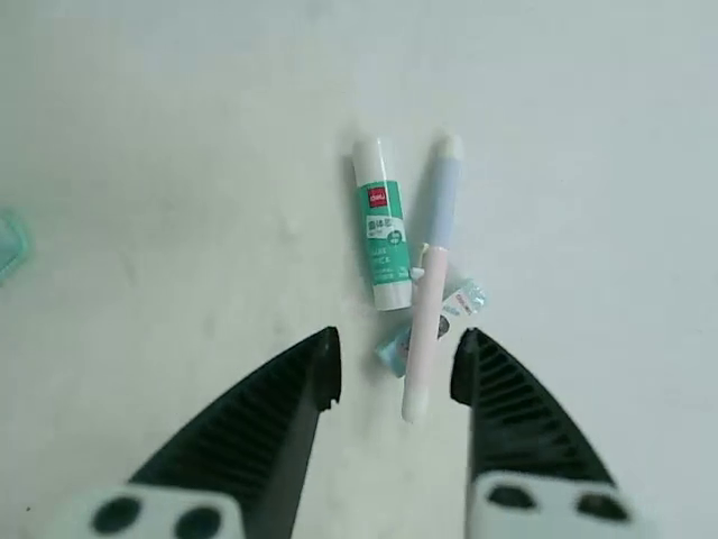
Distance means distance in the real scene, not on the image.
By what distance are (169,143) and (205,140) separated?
1.6cm

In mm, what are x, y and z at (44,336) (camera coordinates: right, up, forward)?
(-144, -29, 224)

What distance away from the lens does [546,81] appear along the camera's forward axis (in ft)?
0.92

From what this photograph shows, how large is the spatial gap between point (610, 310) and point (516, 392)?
8.31 inches

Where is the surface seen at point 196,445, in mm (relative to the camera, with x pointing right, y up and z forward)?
(-34, -35, 100)

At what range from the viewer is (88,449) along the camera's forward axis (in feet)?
0.74

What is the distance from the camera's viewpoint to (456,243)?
0.27 m

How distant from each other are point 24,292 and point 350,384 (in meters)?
0.15

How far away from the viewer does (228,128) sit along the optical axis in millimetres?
245

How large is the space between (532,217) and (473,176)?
0.04 metres

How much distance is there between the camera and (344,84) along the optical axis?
25.8 centimetres

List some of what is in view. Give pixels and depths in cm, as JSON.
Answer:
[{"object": "pastel pen", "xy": [431, 270], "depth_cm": 25.6}, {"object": "green-labelled white glue stick", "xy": [379, 224], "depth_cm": 24.3}]

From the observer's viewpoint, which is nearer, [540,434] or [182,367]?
[540,434]

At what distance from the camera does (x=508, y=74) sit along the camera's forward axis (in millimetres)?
276

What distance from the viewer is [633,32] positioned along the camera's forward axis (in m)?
0.29

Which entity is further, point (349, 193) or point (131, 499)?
point (349, 193)

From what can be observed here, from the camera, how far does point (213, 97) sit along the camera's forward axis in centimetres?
24.5
